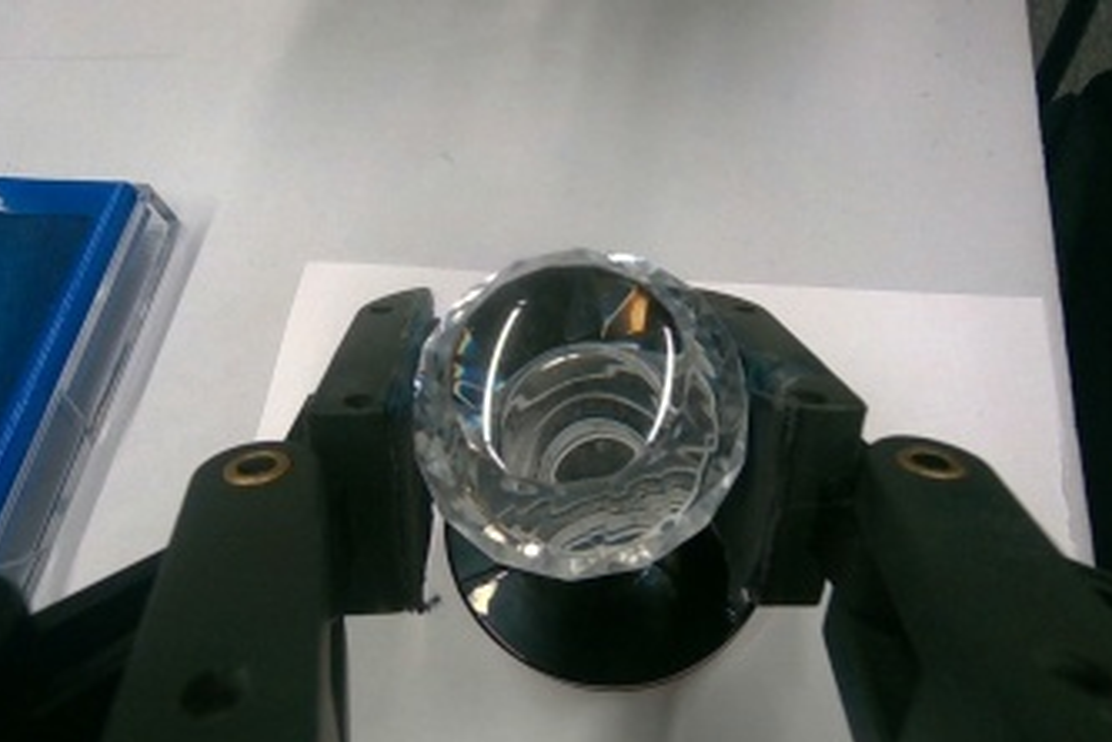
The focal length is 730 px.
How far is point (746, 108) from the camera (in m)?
0.161
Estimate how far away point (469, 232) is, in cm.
15.9
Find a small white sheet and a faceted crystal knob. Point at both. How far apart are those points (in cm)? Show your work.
Small white sheet: pixel (896, 365), depth ≈ 13.3 cm
Faceted crystal knob: pixel (582, 409), depth ≈ 9.2 cm
Offset in the image plane ≈ 6.2 cm
Depth offset = 13.3 - 9.2 = 4.1 cm
Distance = √(offset in the image plane² + depth offset²) = √(6.2² + 4.1²) = 7.4 cm
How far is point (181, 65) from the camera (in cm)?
19.5
